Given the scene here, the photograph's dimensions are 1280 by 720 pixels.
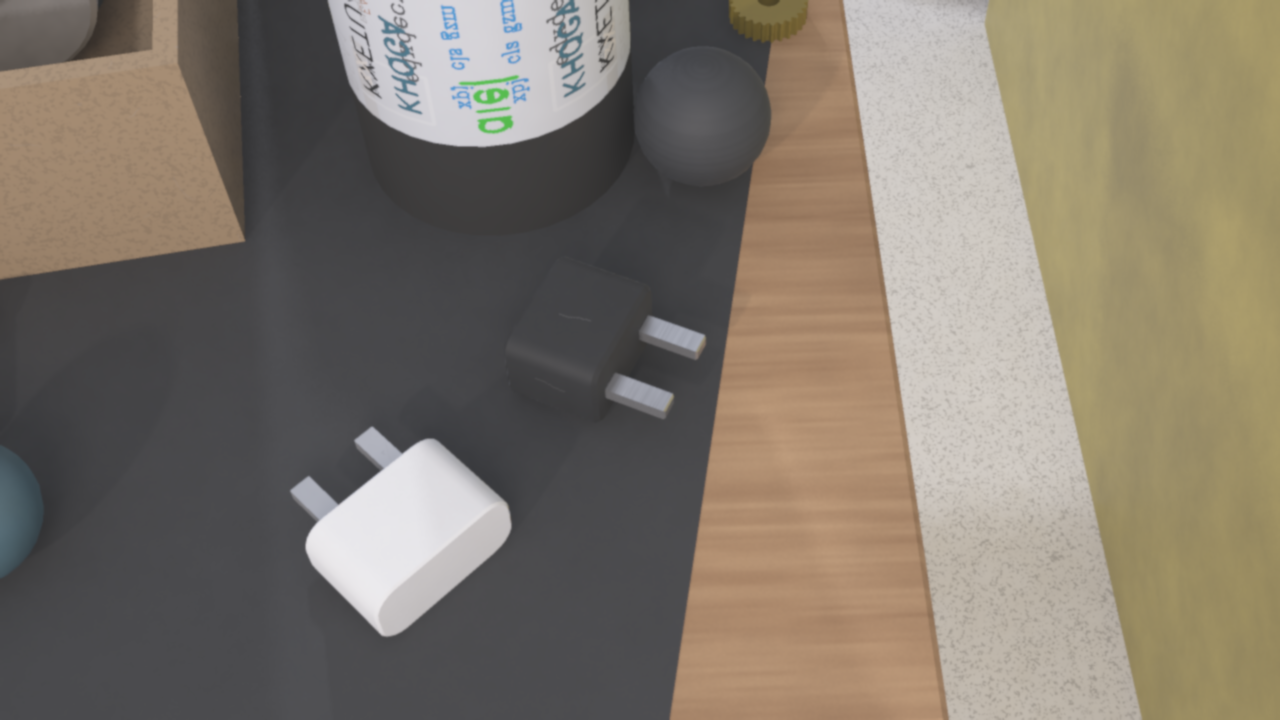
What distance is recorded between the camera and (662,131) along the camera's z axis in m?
0.447

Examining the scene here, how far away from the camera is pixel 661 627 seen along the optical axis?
386mm

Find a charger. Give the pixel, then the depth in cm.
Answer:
[403, 531], 37.9 cm

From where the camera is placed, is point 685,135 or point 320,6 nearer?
point 685,135

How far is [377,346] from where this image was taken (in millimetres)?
442

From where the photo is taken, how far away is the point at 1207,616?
94.1cm

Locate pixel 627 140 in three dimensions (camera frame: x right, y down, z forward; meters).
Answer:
(-0.004, -0.070, 0.475)

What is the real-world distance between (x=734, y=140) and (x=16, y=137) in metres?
0.205

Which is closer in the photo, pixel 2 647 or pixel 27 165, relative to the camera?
pixel 2 647

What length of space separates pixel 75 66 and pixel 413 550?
0.164 meters

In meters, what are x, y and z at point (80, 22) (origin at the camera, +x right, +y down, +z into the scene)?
(-0.183, -0.111, 0.488)

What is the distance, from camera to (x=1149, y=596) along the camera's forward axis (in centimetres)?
105.4

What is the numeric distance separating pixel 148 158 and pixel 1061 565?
0.888 m

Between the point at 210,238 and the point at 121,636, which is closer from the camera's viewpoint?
the point at 121,636

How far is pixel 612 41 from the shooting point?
0.433m

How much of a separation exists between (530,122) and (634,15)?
4.39 inches

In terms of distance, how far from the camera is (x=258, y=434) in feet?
1.394

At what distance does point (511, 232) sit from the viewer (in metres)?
0.465
